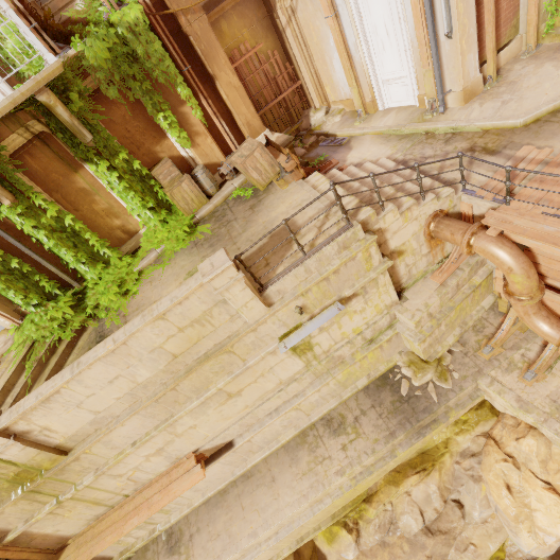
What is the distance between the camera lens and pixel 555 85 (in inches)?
323

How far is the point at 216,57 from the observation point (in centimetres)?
941

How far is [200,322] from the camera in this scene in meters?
6.63

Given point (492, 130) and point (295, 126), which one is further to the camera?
point (295, 126)

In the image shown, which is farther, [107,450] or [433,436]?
[433,436]

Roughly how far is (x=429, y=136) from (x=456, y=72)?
1588mm

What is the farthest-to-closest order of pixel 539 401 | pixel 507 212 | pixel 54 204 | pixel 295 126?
pixel 295 126
pixel 54 204
pixel 539 401
pixel 507 212

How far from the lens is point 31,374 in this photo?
846 centimetres

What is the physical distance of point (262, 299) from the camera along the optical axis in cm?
687

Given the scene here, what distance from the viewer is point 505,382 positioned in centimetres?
781

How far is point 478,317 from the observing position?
900cm

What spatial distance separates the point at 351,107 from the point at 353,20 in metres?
2.84

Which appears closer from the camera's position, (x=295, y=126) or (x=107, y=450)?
(x=107, y=450)

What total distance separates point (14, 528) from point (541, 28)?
1819 centimetres

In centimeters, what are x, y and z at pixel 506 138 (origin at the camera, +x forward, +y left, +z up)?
(811, -547, 340)

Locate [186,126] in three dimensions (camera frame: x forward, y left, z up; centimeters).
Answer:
(975, 261, 427)

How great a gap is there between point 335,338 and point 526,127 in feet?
22.3

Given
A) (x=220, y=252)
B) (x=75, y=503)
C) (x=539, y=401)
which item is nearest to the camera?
(x=220, y=252)

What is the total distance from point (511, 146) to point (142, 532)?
45.6ft

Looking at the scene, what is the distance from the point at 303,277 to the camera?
275 inches

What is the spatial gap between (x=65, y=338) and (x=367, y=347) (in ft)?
26.2

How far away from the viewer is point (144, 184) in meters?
9.84

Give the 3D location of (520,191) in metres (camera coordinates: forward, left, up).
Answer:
(6.89, -4.96, 1.81)
